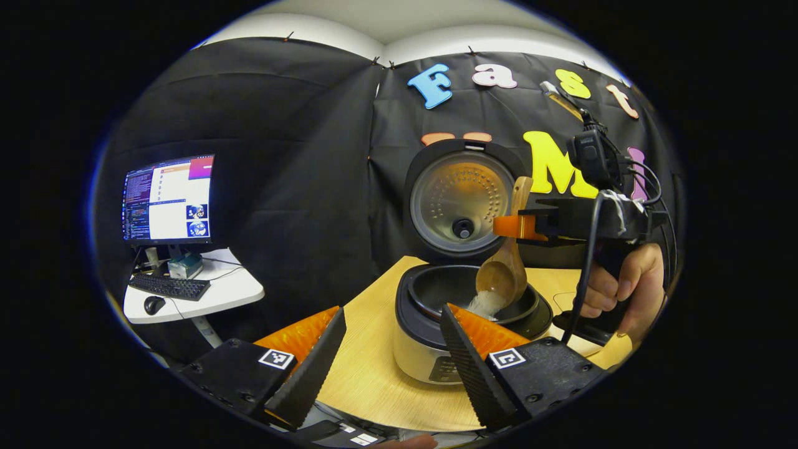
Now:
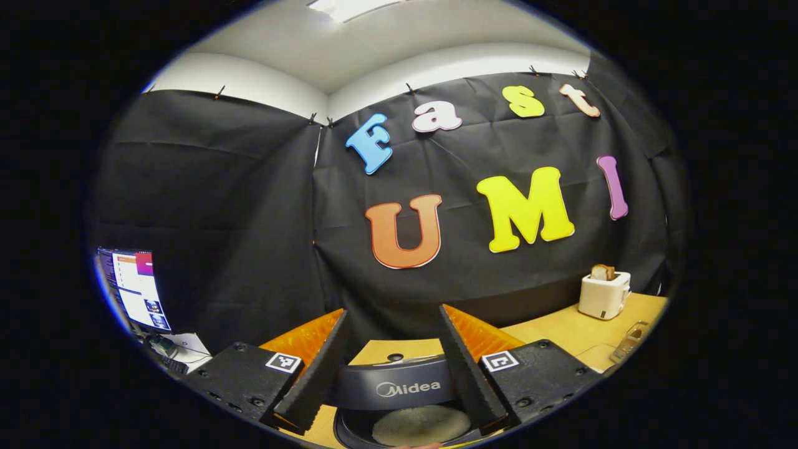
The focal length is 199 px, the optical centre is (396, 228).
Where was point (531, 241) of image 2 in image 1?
[561, 191]
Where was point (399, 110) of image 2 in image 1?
[461, 64]
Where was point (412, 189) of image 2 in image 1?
[466, 125]
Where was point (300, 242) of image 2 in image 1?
[356, 159]
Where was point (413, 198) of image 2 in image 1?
[466, 132]
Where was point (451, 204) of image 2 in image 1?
[499, 144]
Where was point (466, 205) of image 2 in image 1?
[511, 147]
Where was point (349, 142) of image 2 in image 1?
[411, 82]
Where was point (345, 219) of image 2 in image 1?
[402, 141]
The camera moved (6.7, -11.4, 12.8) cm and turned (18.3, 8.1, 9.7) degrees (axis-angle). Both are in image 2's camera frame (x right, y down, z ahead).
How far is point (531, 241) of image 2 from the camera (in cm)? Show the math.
Same point in image 1: (561, 191)
Lens distortion: too large to triangulate
Depth: about 58.5 cm
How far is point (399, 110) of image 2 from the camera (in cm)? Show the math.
Same point in image 1: (461, 64)
Lens distortion: too large to triangulate
Depth: about 87.6 cm
